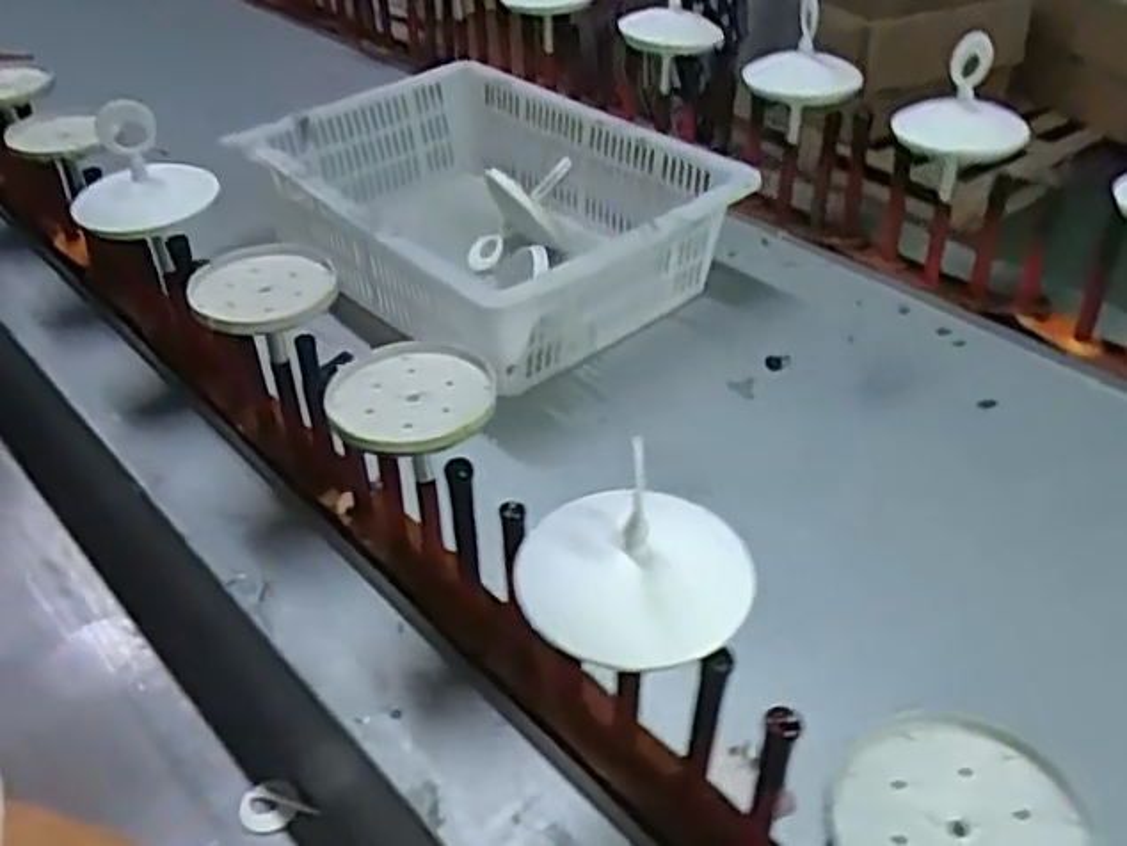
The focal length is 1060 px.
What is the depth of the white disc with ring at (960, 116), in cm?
102.6
